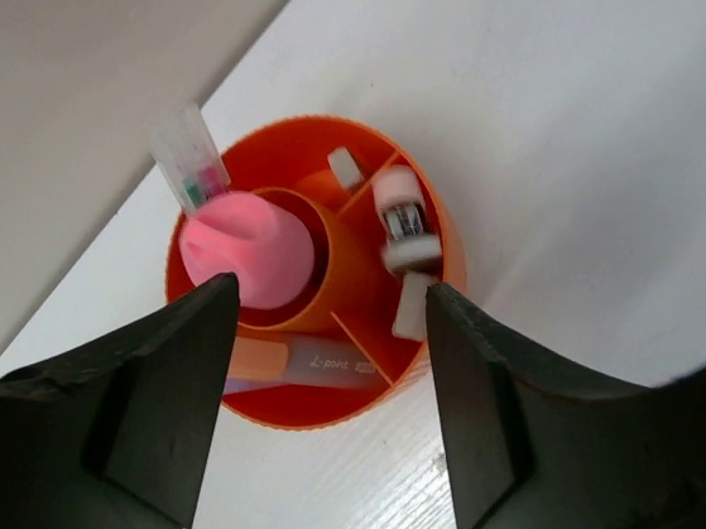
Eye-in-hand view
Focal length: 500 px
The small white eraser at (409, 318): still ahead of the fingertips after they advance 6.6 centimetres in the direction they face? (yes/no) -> No.
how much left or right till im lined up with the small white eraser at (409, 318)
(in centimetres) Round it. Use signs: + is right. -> +3
